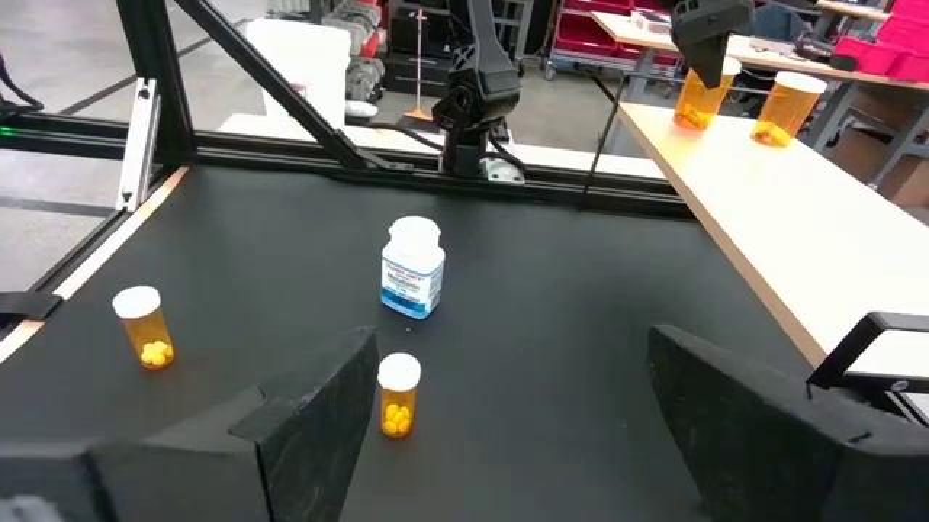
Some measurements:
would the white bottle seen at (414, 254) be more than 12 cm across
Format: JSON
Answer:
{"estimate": false}
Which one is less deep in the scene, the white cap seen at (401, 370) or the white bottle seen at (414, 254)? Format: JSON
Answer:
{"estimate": "white cap"}
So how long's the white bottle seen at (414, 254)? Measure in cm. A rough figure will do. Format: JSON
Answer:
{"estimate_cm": 9}
